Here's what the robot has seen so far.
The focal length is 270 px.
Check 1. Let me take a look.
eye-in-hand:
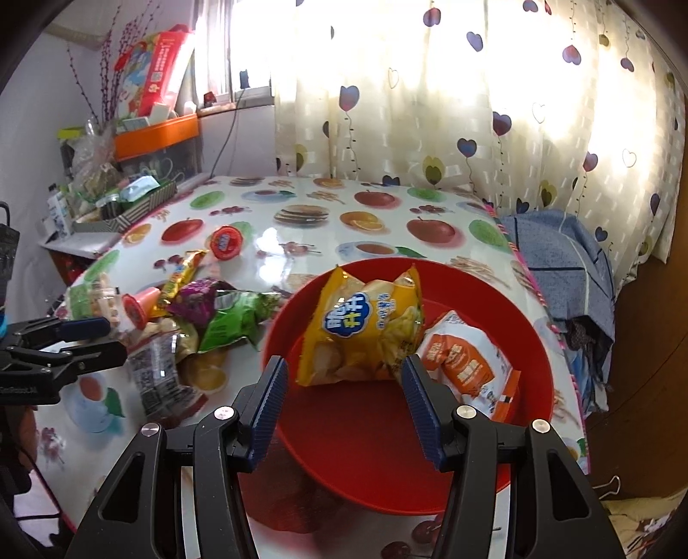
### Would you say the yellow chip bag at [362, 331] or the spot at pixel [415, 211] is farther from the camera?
The spot at pixel [415, 211].

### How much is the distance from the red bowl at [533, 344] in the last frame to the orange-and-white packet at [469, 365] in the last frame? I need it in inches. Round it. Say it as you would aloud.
Three inches.

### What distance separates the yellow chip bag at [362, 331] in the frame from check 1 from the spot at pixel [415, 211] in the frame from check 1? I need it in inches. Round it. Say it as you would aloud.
Fourteen inches.

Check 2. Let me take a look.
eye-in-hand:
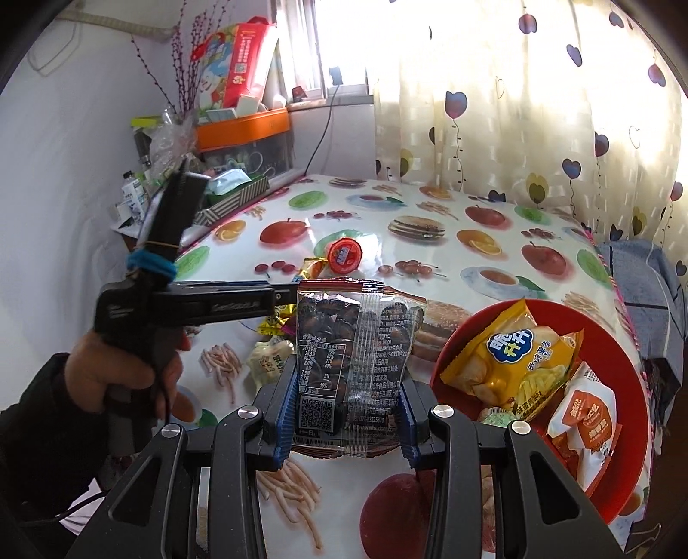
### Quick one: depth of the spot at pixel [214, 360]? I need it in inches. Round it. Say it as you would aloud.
Ten inches.

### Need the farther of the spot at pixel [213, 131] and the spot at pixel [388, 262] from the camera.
The spot at pixel [213, 131].

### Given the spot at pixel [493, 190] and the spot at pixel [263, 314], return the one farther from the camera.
The spot at pixel [493, 190].

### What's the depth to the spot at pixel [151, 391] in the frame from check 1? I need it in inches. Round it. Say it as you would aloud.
Six inches.

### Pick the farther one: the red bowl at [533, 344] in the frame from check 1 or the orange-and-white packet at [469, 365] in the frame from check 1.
The red bowl.

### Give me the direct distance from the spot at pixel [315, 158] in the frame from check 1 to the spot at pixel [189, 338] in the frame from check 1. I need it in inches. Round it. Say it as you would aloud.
Twenty-one inches.

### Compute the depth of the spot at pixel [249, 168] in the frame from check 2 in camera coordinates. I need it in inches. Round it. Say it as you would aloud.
Twenty-seven inches.

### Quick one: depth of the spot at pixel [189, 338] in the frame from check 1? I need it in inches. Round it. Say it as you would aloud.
Nine inches.

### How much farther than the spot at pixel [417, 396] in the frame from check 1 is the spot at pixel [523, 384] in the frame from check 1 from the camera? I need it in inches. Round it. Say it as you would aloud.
Four inches.

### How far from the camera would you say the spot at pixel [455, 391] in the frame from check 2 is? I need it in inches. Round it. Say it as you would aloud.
Eight inches.

